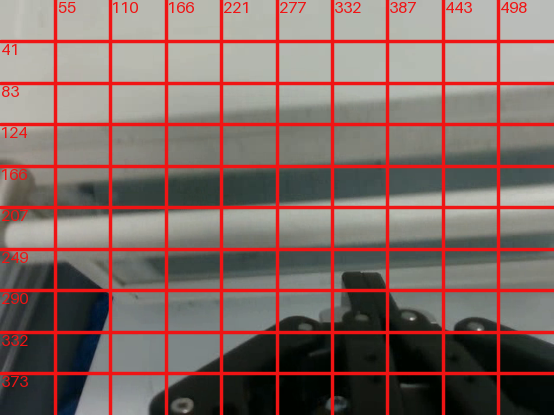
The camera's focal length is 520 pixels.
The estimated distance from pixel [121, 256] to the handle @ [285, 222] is 3.2 in.
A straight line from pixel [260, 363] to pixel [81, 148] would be 7.4 in long.
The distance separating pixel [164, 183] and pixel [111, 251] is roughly 2.3 in.
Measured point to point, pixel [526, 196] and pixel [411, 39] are 3.6 in apart.
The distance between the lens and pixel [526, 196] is 9.1 in.
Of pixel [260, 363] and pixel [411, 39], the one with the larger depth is pixel [411, 39].
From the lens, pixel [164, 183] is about 11.6 in away.
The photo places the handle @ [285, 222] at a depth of 9.5 in.
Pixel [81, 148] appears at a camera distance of 10.5 in.
